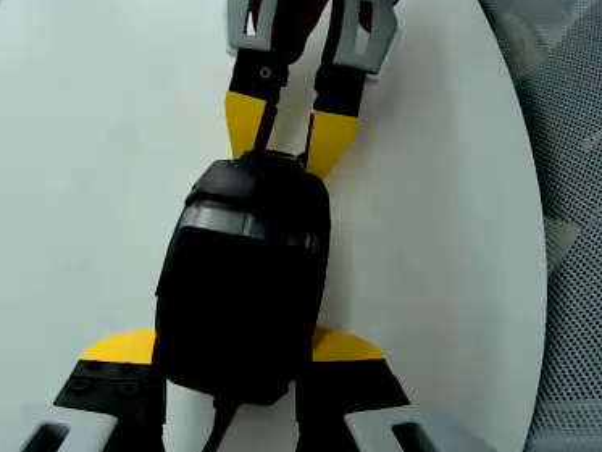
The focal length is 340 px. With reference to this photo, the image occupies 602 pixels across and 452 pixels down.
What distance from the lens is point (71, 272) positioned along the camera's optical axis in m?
0.16

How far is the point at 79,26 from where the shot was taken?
8.76 inches

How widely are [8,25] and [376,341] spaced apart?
452 mm

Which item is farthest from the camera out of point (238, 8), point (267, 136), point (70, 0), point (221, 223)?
point (70, 0)

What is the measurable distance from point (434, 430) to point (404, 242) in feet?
0.46

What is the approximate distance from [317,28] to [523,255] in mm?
226

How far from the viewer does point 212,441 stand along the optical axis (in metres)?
0.13

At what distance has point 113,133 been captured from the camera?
0.639 feet

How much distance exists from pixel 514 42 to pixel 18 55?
0.49 meters

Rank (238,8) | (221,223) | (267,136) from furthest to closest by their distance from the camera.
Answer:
1. (267,136)
2. (238,8)
3. (221,223)

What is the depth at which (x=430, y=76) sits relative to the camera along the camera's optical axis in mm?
225

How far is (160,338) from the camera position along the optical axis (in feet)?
0.29

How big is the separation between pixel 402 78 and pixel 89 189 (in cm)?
22.5

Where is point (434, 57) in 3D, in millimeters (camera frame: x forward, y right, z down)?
(233, 112, -127)

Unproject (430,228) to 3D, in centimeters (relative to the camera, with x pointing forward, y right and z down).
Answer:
(19.7, 7.8, 0.3)

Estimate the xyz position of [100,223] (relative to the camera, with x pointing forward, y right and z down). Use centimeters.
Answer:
(17.6, -11.6, 0.2)

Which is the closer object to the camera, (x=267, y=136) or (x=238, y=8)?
(x=238, y=8)

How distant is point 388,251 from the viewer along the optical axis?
191 mm

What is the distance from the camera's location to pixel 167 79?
21.1cm

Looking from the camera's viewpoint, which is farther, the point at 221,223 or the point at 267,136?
the point at 267,136

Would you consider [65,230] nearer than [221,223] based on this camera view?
No

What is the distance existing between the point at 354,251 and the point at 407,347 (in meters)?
0.06

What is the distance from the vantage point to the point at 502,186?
206mm
